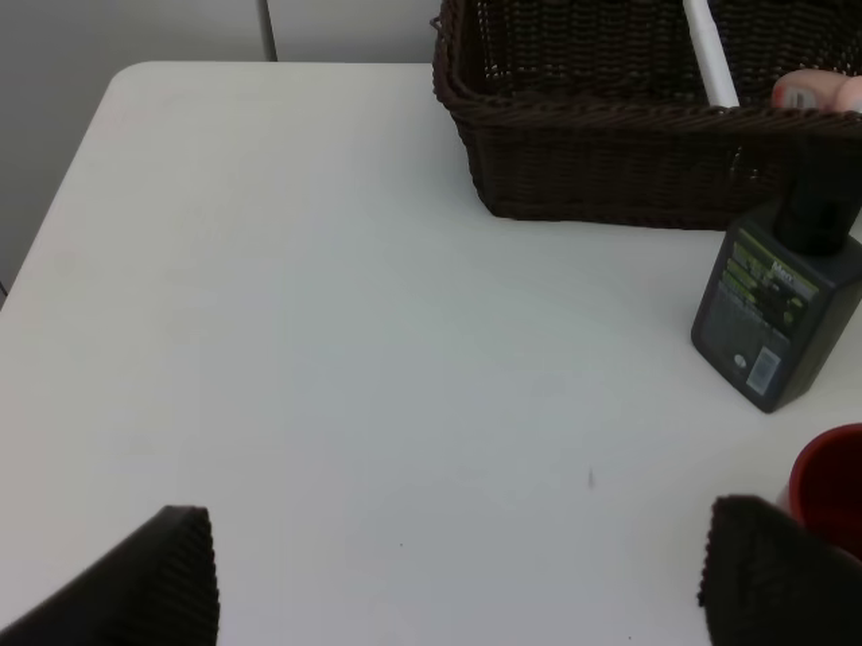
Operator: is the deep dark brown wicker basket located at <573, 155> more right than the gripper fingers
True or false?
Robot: True
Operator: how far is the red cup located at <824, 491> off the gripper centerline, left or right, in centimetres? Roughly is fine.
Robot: Close to 17cm right.
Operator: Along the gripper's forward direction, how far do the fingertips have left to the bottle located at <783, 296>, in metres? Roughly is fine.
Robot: Close to 0.27m.
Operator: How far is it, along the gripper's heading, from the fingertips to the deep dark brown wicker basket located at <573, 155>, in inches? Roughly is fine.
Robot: Looks like 16in.
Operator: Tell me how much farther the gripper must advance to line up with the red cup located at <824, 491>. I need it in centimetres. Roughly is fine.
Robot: About 21cm, forward only.
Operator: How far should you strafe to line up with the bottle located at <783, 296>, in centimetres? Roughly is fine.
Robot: 17cm right, more or less.
